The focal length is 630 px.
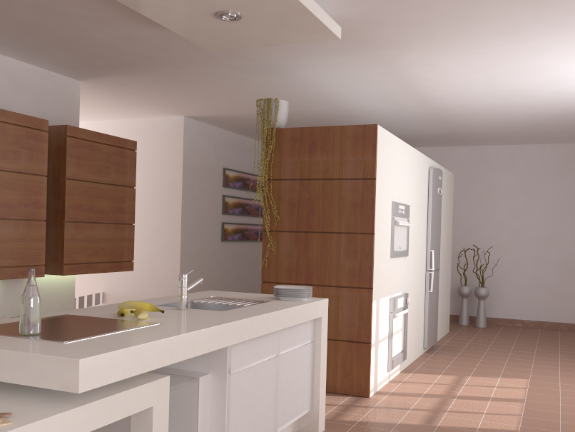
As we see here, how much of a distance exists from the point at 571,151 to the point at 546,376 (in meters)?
4.05

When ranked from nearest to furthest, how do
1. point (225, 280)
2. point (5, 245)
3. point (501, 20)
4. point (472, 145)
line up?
point (501, 20) → point (5, 245) → point (225, 280) → point (472, 145)

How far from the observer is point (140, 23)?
410cm

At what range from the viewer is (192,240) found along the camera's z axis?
7.51 m

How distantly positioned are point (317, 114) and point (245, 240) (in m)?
2.46

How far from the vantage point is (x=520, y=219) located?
865 centimetres

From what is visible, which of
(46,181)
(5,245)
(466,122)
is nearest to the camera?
(5,245)

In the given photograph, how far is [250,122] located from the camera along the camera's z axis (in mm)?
7594

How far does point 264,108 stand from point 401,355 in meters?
2.38

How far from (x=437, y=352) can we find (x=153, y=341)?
4866 mm

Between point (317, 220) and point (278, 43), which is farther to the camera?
point (317, 220)

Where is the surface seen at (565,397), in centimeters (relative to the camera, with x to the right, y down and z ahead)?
(211, 138, 473)

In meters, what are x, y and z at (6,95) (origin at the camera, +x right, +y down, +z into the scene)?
(-2.19, -0.94, 4.99)

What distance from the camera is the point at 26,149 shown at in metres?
4.70

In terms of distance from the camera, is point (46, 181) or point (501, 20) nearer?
point (501, 20)

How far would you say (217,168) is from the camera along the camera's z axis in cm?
804

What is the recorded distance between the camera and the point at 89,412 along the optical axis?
1928 mm

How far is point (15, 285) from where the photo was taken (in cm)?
507

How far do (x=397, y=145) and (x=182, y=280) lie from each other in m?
2.70

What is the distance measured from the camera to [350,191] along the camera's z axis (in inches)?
185

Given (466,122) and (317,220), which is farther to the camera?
(466,122)

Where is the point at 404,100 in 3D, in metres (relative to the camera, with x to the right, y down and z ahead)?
(1.12, -1.11, 6.12)

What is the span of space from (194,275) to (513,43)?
4601 millimetres
